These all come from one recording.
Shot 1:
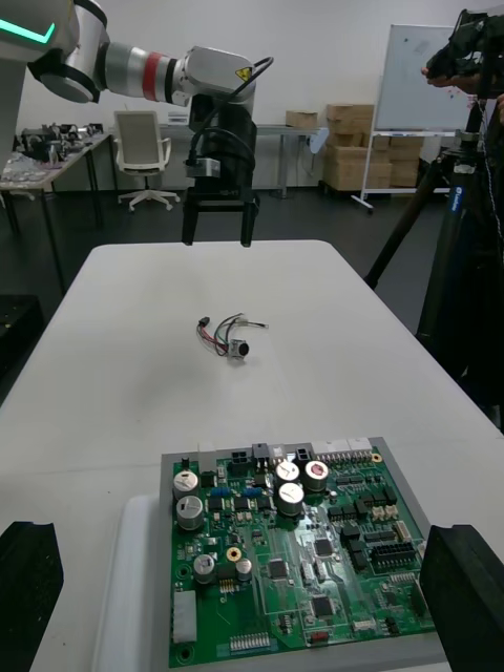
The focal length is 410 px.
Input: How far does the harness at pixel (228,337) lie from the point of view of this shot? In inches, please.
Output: Somewhere near 31.0 in.
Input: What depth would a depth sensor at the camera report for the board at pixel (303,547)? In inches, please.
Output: About 10.8 in.
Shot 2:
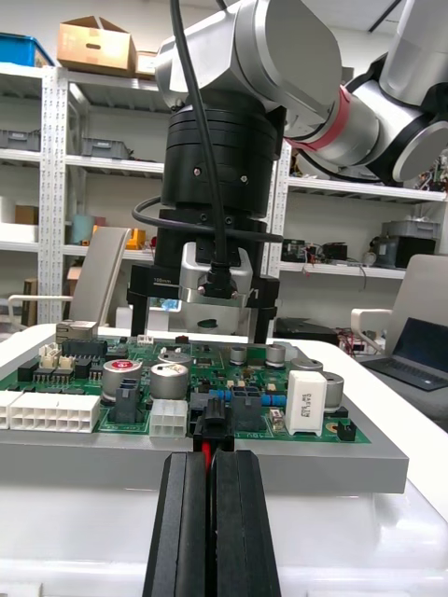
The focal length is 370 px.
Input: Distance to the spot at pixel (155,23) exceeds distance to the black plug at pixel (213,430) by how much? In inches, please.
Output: Around 95.5 in, I think.
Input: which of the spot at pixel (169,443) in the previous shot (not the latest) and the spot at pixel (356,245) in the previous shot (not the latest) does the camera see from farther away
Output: I think the spot at pixel (356,245) in the previous shot (not the latest).
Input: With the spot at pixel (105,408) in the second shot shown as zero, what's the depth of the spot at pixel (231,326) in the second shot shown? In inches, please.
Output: Something like 118.0 in.
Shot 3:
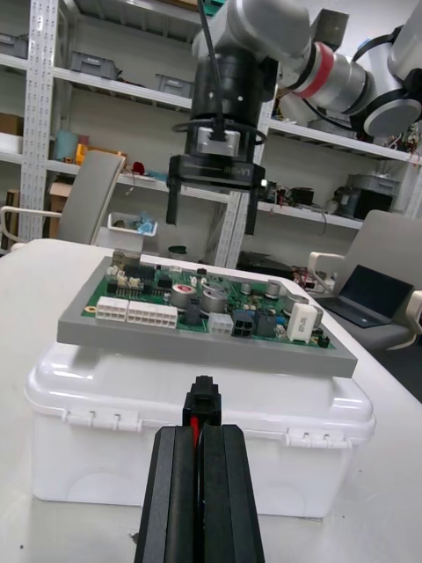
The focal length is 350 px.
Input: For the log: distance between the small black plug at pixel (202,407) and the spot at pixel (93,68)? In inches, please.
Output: About 98.7 in, straight-line.
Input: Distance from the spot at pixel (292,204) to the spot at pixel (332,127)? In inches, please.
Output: It comes to 25.3 in.
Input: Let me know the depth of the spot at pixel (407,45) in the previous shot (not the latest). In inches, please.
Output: Approximately 14.5 in.
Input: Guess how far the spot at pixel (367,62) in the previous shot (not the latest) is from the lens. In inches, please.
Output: 109.7 in, roughly.
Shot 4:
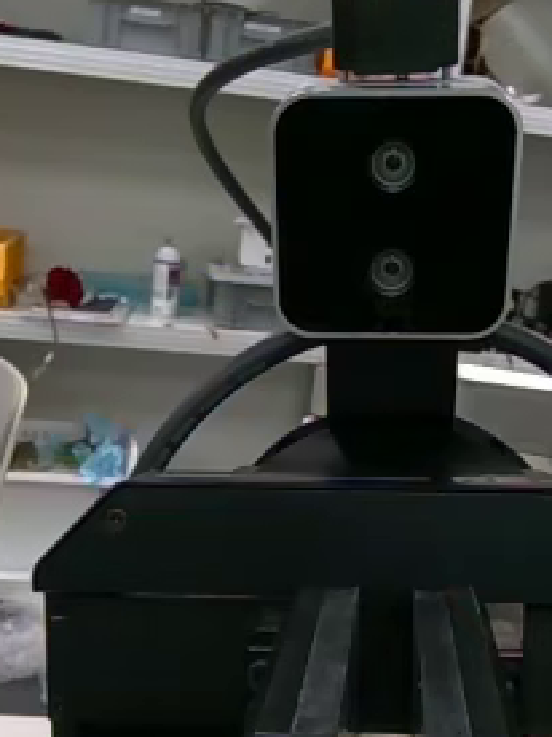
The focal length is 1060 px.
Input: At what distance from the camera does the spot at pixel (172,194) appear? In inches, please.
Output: 112.4 in, roughly.
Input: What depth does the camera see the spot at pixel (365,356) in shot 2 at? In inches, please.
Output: Estimated at 67.4 in.
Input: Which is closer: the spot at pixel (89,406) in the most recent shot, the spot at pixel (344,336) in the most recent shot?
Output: The spot at pixel (344,336) in the most recent shot is the nearer one.
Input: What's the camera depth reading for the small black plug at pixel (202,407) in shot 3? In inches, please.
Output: It's roughly 4.9 in from the lens.
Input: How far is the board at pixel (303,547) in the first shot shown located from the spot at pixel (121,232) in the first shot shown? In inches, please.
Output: Around 152.2 in.
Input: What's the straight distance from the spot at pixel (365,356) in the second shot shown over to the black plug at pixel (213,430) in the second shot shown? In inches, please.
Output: They're about 68.7 in apart.
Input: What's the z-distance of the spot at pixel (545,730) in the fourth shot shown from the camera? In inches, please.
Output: 6.5 in from the camera.
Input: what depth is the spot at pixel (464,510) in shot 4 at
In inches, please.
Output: About 6.9 in from the camera.
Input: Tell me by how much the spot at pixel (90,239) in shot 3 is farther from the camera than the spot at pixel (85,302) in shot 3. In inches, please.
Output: Roughly 33.4 in.
